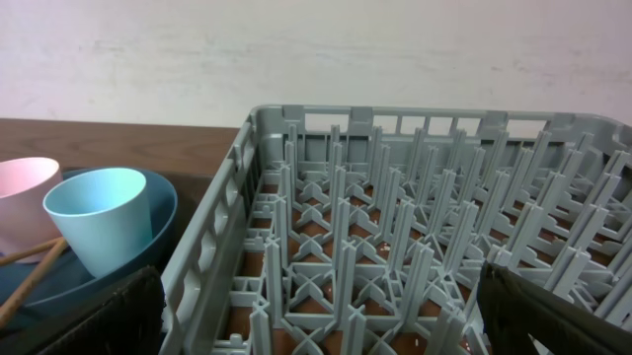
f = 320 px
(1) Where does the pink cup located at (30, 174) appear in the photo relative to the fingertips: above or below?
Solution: In the photo, the pink cup located at (30, 174) is above the fingertips.
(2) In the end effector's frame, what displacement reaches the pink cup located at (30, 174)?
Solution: It's 277 mm left, 55 mm down and 208 mm forward.
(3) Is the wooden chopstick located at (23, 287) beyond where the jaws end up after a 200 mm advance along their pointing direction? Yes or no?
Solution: No.
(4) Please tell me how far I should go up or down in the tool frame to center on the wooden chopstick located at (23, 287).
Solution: It's 92 mm down.
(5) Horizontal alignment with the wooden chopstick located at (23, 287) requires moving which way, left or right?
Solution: Left, judging by the image.
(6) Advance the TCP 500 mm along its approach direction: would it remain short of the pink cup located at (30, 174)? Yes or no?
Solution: No.
